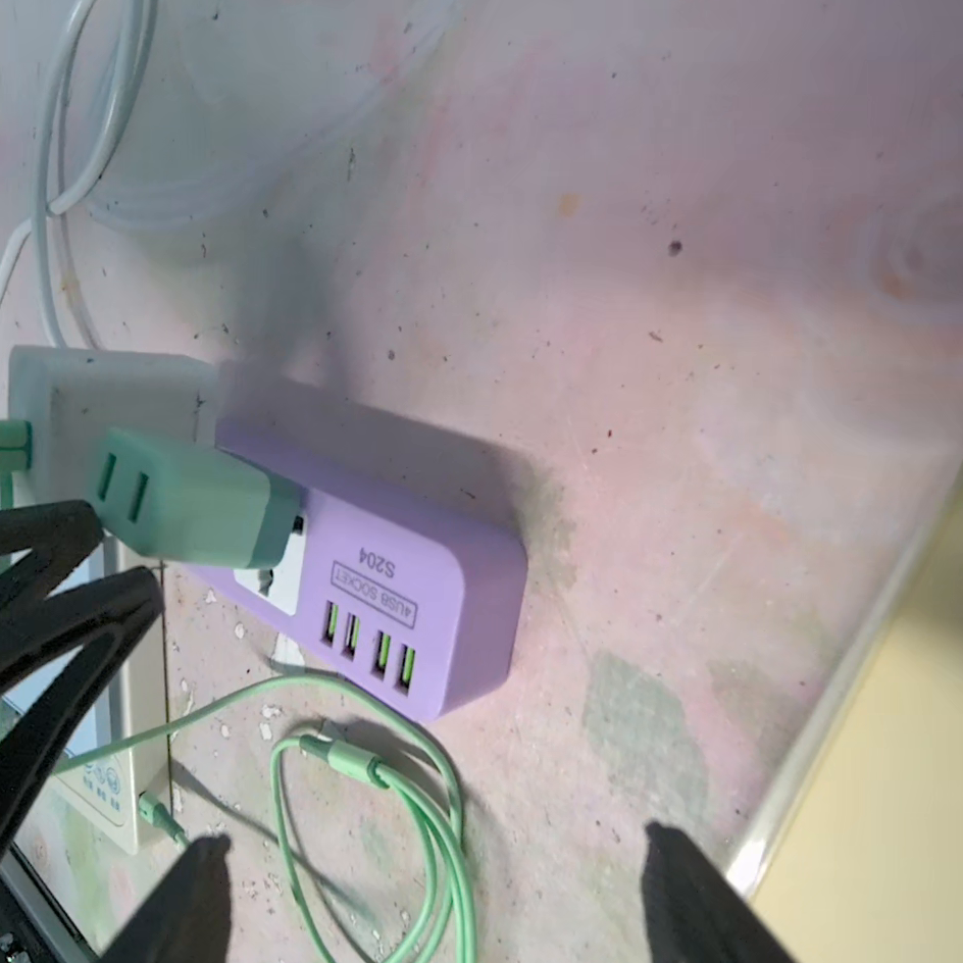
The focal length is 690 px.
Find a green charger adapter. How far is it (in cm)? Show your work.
Pixel: (189, 503)
Edge pixels: (93, 483), (294, 524)
Size in pixels = sqrt((294 - 93)^2 + (524 - 483)^2) = 205 px
True size: about 5.8 cm
Distance from the camera = focal length * true size / size in pixels = 690 * 5.8 / 205 = 19.5 cm
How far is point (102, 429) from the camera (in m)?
0.20
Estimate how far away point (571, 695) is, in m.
0.20
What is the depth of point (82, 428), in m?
0.20
